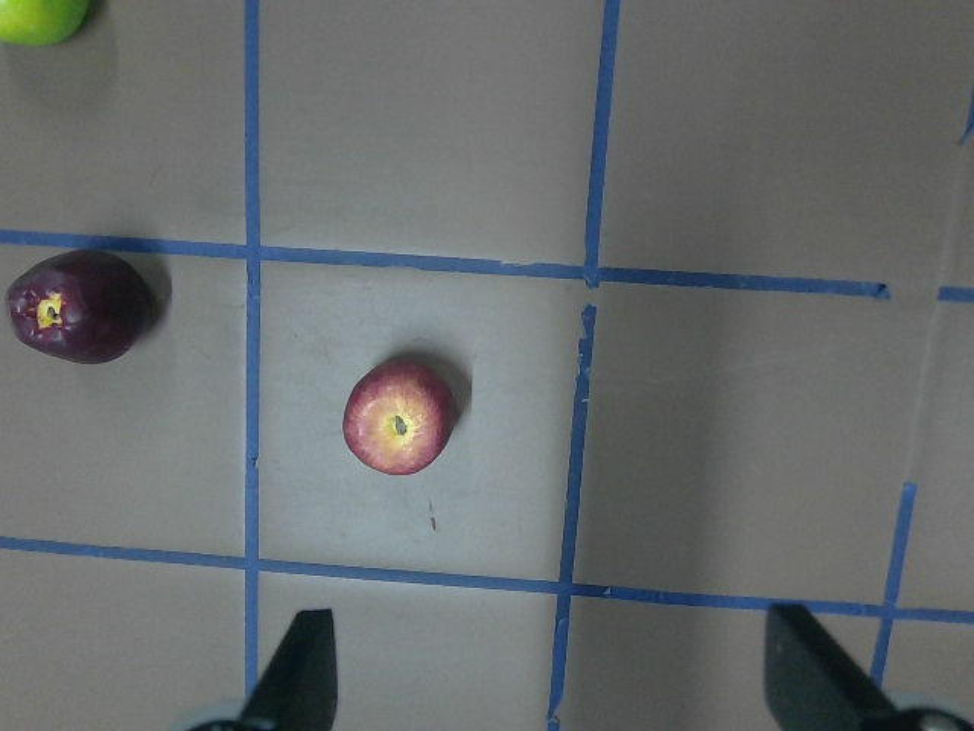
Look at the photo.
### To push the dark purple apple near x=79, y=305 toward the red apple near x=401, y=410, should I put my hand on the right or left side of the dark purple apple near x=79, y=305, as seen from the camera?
left

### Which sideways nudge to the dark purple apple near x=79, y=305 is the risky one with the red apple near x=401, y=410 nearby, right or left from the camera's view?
right

